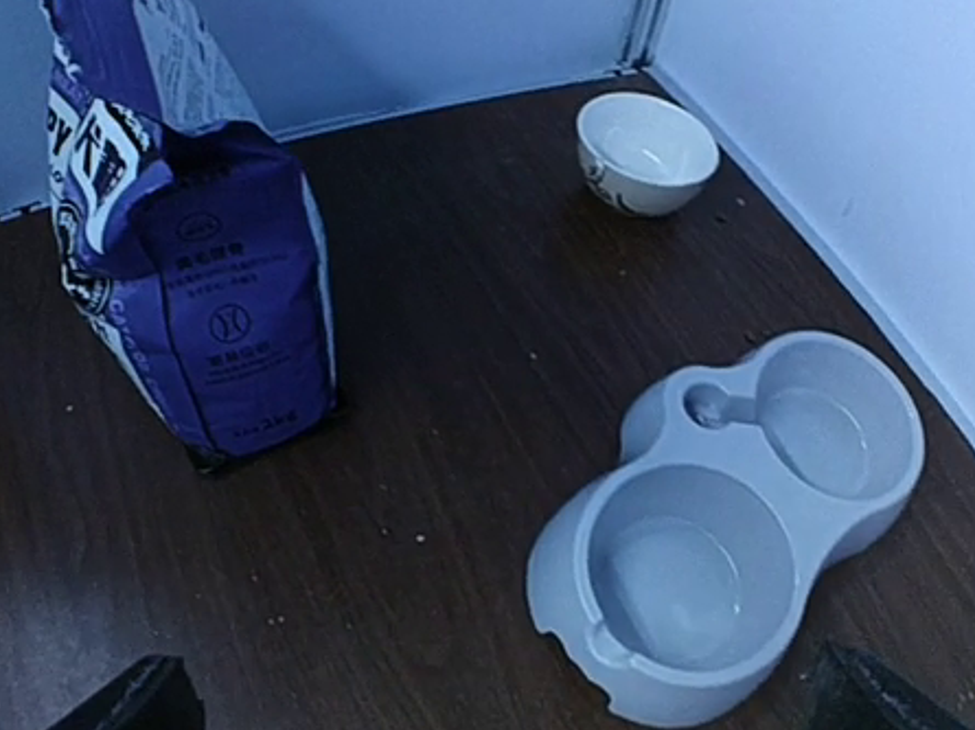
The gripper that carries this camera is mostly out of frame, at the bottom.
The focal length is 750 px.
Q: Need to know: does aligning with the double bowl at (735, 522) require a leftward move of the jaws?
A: No.
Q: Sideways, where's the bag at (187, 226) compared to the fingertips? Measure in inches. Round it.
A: Just about 5 in to the left.
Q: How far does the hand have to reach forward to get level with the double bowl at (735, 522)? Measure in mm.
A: Roughly 268 mm.
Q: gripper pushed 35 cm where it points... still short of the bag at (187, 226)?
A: No.
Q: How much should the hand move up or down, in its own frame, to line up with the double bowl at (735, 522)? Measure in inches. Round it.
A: The gripper should go 8 in down.
